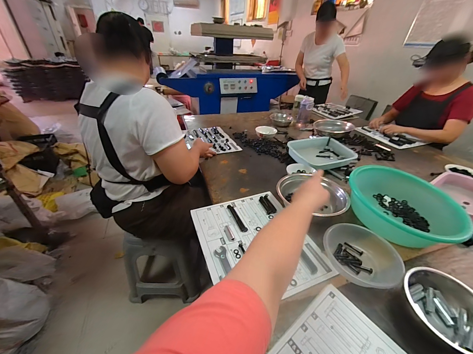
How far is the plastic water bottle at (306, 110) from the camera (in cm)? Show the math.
Edge pixels: (309, 97), (300, 128)
True size ≈ 24.5 cm
Apparent size = √((309 − 300)² + (128 − 97)²) = 32 px
Focal length ≈ 200 px
Depth = focal length × true size ÷ apparent size = 200 × 24.5 ÷ 32 = 153.1 cm
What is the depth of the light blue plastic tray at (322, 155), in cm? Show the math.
Edge pixels: (291, 157), (352, 150)
True size ≈ 32.9 cm
Apparent size = √((352 − 291)² + (157 − 150)²) = 61 px
Depth = focal length × true size ÷ apparent size = 200 × 32.9 ÷ 61 = 107.9 cm
